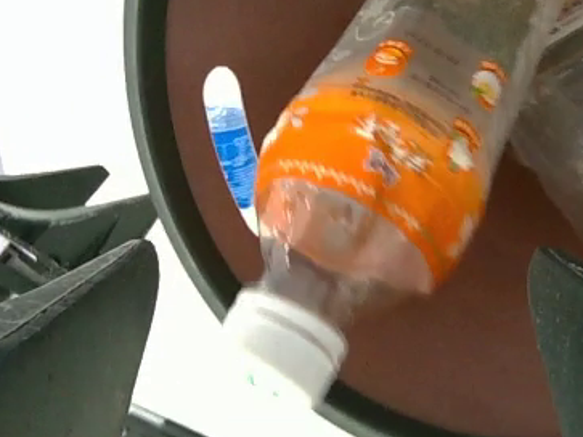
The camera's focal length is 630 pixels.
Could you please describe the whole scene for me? A clear plastic bottle with an orange label and a white cap lies in a round, dark-rimmed container with a brown inside. A small blue and white item lies beside it, and some clear plastic is at the right. Dark gripper parts reach in from the left and right edges.
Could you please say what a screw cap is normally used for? Sealing a bottle.
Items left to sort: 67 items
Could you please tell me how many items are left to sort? There are 67 items left to sort.
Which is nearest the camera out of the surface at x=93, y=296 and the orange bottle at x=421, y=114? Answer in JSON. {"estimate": "surface at x=93, y=296"}
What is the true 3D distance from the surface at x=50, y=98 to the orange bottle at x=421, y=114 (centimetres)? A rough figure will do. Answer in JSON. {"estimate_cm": 57}
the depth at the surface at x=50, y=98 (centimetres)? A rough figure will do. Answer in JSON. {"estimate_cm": 66}
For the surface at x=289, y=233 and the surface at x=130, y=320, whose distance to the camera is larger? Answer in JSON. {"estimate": "surface at x=289, y=233"}
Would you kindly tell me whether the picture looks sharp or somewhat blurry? Somewhat blurry.
